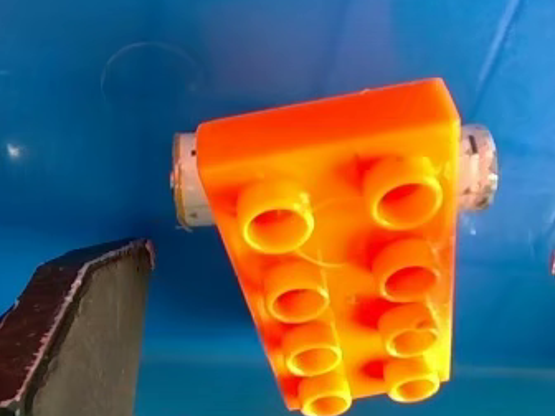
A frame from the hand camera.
How wide is the orange block, so I know how far to open the claw in cm? Number only.

3.2

Compute the depth of the silver battery in camera coordinates. Measure in cm. Number only.

8.8

